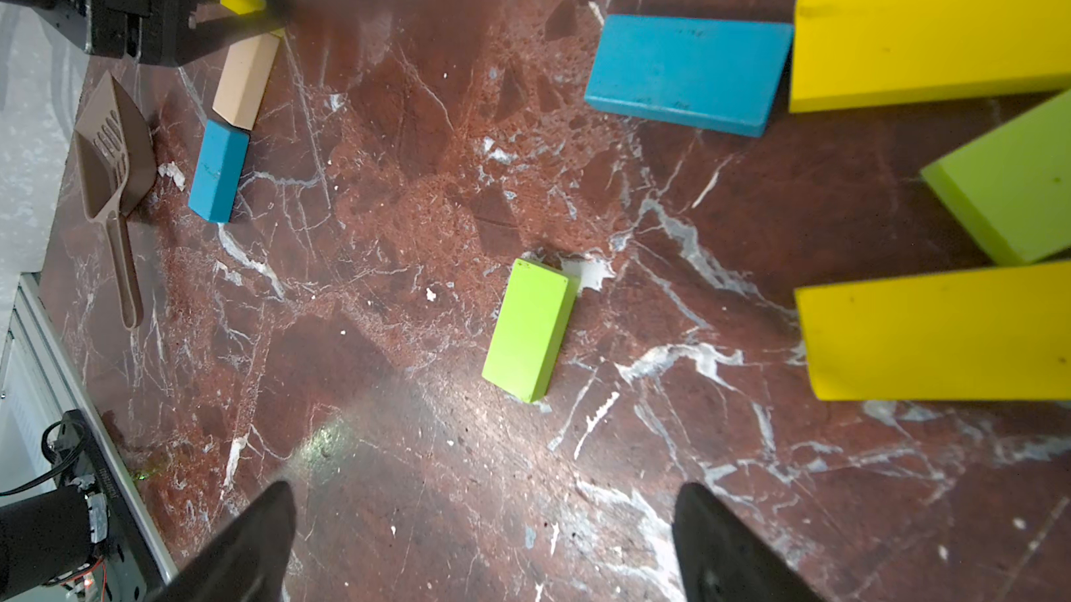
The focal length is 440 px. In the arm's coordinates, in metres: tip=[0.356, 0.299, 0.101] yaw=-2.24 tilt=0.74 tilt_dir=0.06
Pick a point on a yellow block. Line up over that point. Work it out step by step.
Yellow block: pixel (986, 26)
Going straight down, the gripper lands at: (607, 400)
Error right in the image ≈ 0.102 m
Error up in the image ≈ 0.105 m
Image right, in the arm's axes = (cos(yaw), sin(yaw)) = (cos(-2.24), sin(-2.24)) = (-0.620, -0.784)
Image up, in the arm's axes = (-sin(yaw), cos(yaw)) = (0.784, -0.620)
Move = error right * image right + error up * image up = 0.102 * (-0.620, -0.784) + 0.105 * (0.784, -0.620) = (0.019, -0.145) m
New position = tip + move = (0.356, 0.299) + (0.019, -0.145) = (0.375, 0.154) m
Distance to move = sqrt(0.019^2 + (-0.145)^2) = 0.146 m
Lined up before moving (within 0.02 m)? 0.146 >= 0.02, so no
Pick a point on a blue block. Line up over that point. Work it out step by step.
Blue block: pixel (696, 72)
Going straight down, the gripper lands at: (607, 400)
Error right in the image ≈ 0.035 m
Error up in the image ≈ 0.108 m
Image right, in the arm's axes = (cos(yaw), sin(yaw)) = (cos(-2.24), sin(-2.24)) = (-0.620, -0.784)
Image up, in the arm's axes = (-sin(yaw), cos(yaw)) = (0.784, -0.620)
Move = error right * image right + error up * image up = 0.035 * (-0.620, -0.784) + 0.108 * (0.784, -0.620) = (0.063, -0.094) m
New position = tip + move = (0.356, 0.299) + (0.063, -0.094) = (0.419, 0.205) m
Distance to move = sqrt(0.063^2 + (-0.094)^2) = 0.113 m
Lined up before moving (within 0.02 m)? 0.113 >= 0.02, so no
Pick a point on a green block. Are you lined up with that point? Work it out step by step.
Green block: pixel (538, 300)
Going straight down, the gripper lands at: (607, 400)
Error right in the image ≈ -0.024 m
Error up in the image ≈ 0.036 m
Image right, in the arm's axes = (cos(yaw), sin(yaw)) = (cos(-2.24), sin(-2.24)) = (-0.620, -0.784)
Image up, in the arm's axes = (-sin(yaw), cos(yaw)) = (0.784, -0.620)
Move = error right * image right + error up * image up = -0.024 * (-0.620, -0.784) + 0.036 * (0.784, -0.620) = (0.043, -0.004) m
New position = tip + move = (0.356, 0.299) + (0.043, -0.004) = (0.399, 0.295) m
Distance to move = sqrt(0.043^2 + (-0.004)^2) = 0.043 m
Lined up (within 0.02 m)? 0.043 >= 0.02, so no
